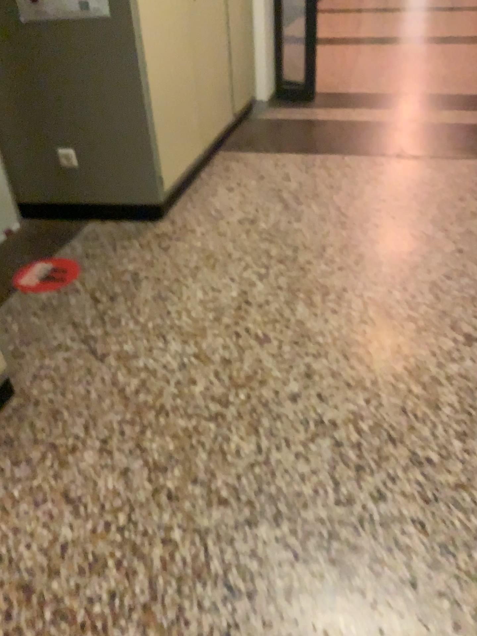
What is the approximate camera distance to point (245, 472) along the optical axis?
5.01ft

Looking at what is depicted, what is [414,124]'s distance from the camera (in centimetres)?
396

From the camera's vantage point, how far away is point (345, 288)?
2.27m

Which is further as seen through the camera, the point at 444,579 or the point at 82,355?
the point at 82,355

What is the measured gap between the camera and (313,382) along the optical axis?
181cm

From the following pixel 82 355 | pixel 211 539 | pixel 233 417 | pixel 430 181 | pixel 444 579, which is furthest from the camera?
pixel 430 181

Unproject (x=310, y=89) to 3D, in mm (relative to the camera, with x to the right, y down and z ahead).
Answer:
(636, -1928, 4660)

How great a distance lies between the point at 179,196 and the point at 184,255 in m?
0.70

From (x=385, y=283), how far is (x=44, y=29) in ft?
6.19

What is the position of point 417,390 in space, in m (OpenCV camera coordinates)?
(0.59, 0.26, 1.75)

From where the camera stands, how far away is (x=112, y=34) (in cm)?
236

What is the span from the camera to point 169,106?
2.73m

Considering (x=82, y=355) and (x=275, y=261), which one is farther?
(x=275, y=261)

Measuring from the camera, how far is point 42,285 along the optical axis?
7.91 feet

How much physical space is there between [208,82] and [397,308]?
1.94m

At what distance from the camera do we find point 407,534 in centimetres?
135

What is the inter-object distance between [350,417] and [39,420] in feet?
3.28

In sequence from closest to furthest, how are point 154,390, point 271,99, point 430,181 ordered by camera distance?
point 154,390, point 430,181, point 271,99

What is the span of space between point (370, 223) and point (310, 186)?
571 millimetres

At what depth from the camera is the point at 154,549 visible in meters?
1.35

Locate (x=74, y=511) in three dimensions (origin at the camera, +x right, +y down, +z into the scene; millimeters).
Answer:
(-443, 546, 1457)

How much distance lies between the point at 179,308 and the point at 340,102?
3104 mm

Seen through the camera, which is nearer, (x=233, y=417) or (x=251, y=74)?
(x=233, y=417)
